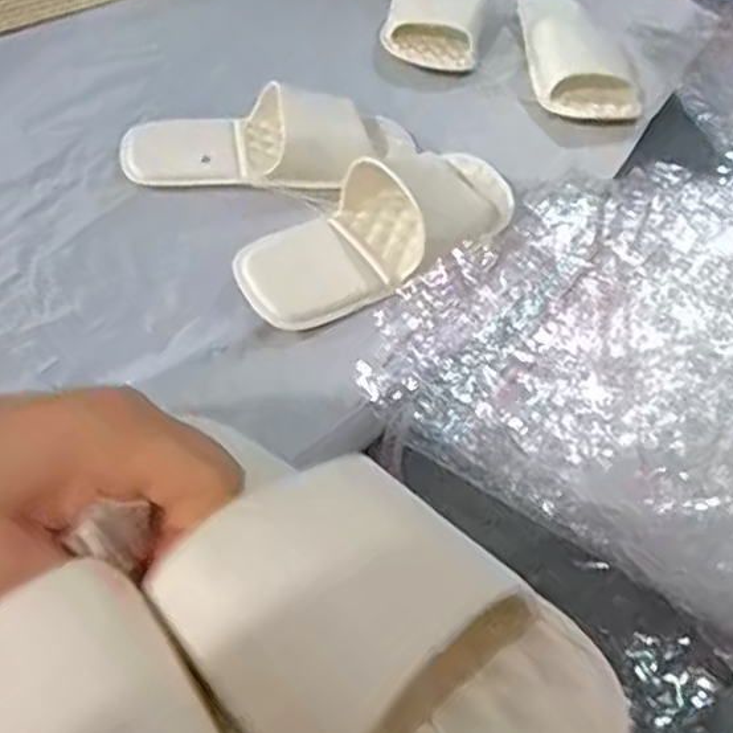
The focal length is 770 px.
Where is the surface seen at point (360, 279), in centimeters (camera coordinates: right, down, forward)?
(-0.4, -6.3, 54.5)

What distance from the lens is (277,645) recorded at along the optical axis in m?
0.221

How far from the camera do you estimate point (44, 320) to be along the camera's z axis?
0.510 meters

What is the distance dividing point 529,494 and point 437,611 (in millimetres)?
222

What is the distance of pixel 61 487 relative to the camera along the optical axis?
23.0 centimetres

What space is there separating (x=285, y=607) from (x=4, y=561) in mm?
80

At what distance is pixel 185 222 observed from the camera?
0.578 m

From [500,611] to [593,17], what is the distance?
75.3 cm

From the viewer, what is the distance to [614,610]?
0.409 metres

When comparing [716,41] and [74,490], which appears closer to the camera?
[74,490]

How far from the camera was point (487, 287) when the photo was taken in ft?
1.740

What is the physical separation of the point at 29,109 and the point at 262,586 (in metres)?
0.584

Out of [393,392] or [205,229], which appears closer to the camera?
[393,392]

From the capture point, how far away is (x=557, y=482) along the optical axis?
44.9 centimetres

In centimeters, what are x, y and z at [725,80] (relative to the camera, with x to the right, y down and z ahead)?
(38.2, -30.4, 79.0)

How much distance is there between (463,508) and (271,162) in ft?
1.068

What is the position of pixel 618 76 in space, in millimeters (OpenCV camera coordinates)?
(247, -285, 726)

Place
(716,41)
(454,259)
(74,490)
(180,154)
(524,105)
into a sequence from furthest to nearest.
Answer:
(716,41), (524,105), (180,154), (454,259), (74,490)

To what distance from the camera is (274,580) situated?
23.0cm

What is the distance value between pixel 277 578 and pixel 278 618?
11mm

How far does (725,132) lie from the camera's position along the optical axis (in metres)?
0.712

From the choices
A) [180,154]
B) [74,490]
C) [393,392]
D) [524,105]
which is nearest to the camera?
[74,490]

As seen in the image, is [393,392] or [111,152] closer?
[393,392]
